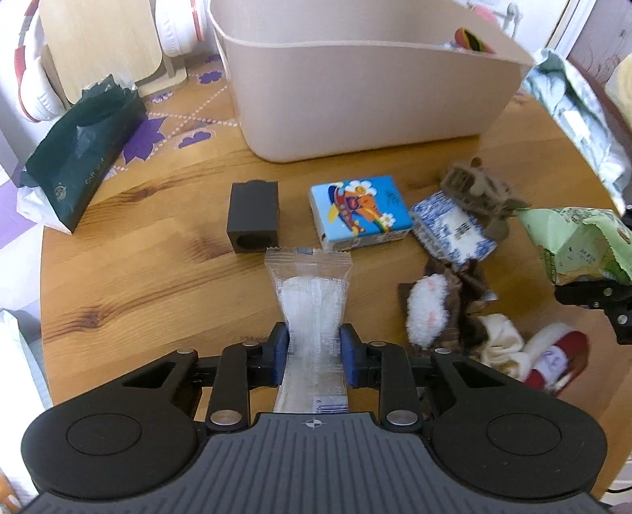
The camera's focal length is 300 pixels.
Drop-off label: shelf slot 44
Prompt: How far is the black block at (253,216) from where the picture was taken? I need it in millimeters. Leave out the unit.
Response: 185

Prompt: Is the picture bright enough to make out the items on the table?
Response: Yes, it is brightly lit.

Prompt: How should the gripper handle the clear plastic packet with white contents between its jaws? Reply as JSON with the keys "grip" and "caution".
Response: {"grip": "close gently on both sides of the packet", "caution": "avoid squeezing hard, since the thin plastic could crumple or tear"}

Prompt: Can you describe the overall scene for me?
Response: A black gripper reaches over a wooden table with small items on it, including a clear packet, a dark block, a cartoon-printed box and some crumpled or fabric items. A large pale bin stands at the back, with a dark green package and white headphones off to the left.

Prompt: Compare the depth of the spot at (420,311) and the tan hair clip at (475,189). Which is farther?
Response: tan hair clip at (475,189)

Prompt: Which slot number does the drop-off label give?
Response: Slot 44

